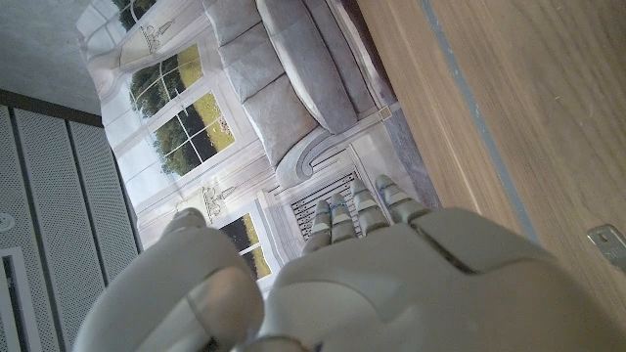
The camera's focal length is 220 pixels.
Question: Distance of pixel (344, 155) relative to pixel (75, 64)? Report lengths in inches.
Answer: 57.5 in

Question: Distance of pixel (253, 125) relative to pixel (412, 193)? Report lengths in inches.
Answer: 17.6 in

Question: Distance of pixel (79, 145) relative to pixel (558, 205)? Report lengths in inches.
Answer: 72.2 in

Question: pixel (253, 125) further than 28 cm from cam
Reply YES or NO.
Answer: YES

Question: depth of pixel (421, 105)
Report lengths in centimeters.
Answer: 40.1 cm

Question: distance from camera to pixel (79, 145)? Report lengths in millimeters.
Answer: 1221 mm

